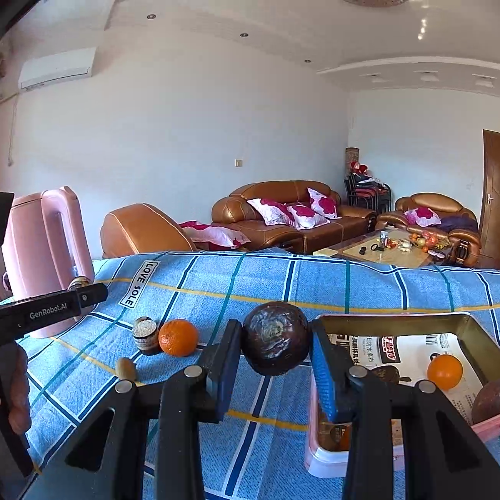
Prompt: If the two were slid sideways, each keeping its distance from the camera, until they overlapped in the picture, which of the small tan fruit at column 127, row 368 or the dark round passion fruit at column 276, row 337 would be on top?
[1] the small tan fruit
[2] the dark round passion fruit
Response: [2]

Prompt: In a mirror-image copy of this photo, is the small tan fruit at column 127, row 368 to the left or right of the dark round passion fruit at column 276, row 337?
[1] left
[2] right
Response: [2]

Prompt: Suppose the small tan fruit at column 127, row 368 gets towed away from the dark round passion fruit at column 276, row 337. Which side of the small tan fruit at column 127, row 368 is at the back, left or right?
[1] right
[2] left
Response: [1]

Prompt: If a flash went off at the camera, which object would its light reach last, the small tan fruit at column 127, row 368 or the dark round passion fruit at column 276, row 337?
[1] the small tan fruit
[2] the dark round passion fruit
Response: [1]

